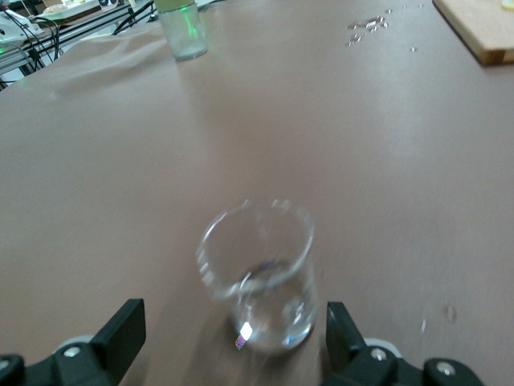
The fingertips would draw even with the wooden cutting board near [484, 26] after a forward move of 236 millimetres.
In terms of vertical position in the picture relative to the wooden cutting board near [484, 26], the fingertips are further down.
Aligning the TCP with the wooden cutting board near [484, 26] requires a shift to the right.
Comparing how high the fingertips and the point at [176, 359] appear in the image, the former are higher.
